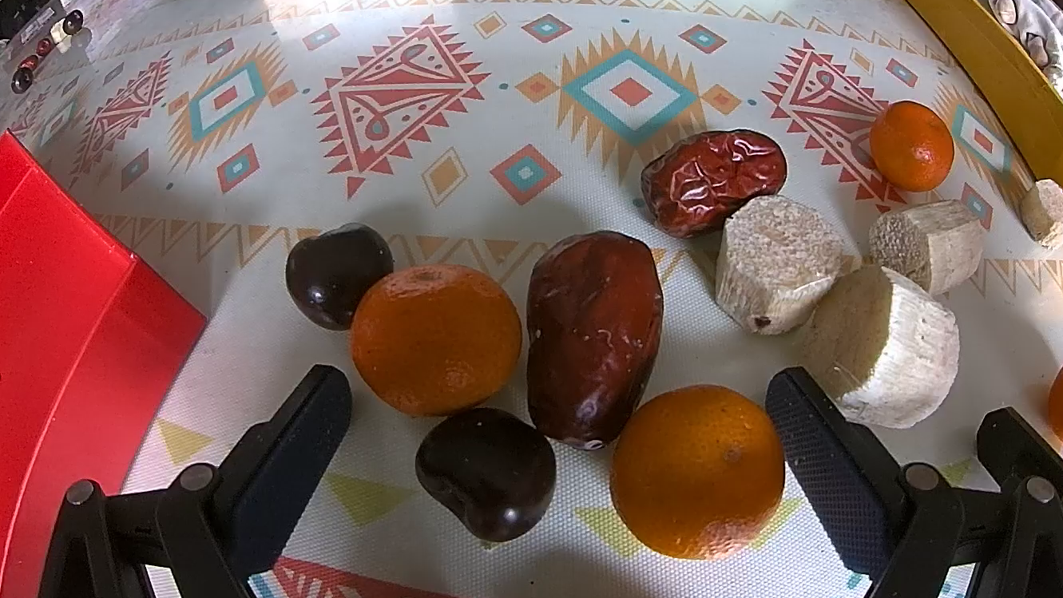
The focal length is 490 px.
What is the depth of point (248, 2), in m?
0.247
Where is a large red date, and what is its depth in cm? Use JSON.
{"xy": [592, 334], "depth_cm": 9.5}
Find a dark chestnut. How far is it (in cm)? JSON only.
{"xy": [485, 474], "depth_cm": 8.1}
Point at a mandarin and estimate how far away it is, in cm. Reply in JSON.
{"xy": [696, 470], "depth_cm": 7.6}
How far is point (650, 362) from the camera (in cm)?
10.2
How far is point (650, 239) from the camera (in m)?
0.141
